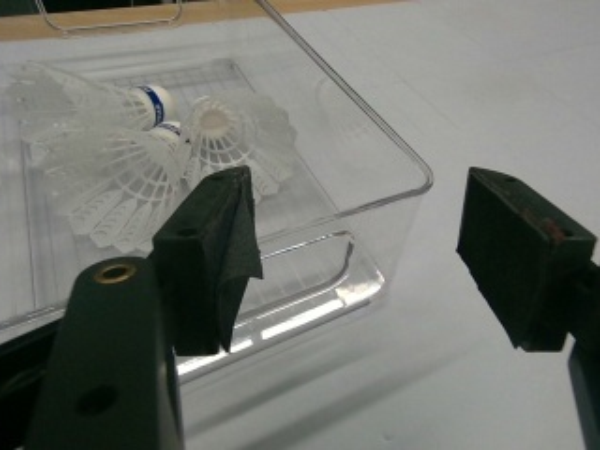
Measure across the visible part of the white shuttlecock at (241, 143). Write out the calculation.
True span ≈ 6.2 cm
Edges: (185, 131), (293, 155)
Apparent span = √((293 − 185)² + (155 − 131)²) = 111 px
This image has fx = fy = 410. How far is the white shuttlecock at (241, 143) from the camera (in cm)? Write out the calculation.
Distance from the camera = focal length × true span / apparent span = 410 × 6.2 / 111 = 22.9 cm
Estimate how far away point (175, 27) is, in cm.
37.2
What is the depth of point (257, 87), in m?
0.31
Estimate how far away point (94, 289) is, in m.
0.07
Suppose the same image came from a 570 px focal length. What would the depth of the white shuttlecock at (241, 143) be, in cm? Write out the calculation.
Distance from the camera = focal length × true span / apparent span = 570 × 6.2 / 111 = 31.8 cm
